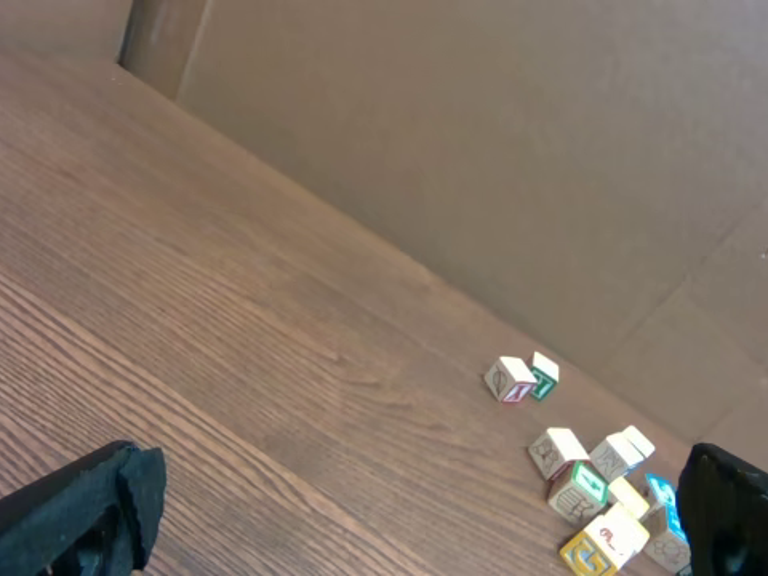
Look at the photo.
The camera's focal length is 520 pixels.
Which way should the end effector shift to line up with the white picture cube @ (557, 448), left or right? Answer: Right
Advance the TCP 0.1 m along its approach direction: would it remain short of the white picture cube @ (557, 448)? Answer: Yes
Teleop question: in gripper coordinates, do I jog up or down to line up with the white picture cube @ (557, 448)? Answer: Down
